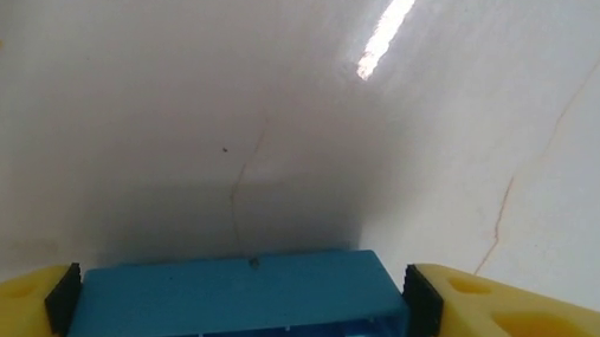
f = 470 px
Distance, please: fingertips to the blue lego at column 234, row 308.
about 0.4 in

